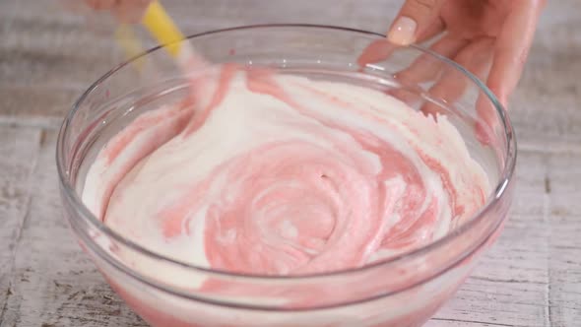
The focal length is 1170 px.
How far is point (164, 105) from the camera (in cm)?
73.1
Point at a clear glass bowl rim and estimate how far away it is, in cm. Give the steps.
Position in the image: (419, 252)
Edges: (60, 177), (513, 165)
Size in the image = sqrt((513 - 60)**2 + (177 - 165)**2) = 453 px
Physical size ~ 23.0 cm
Distance from the camera = focal length * physical size / size in the image = 1170 * 23.0 / 453 = 59.4 cm
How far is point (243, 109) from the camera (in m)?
0.727
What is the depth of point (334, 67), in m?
0.744
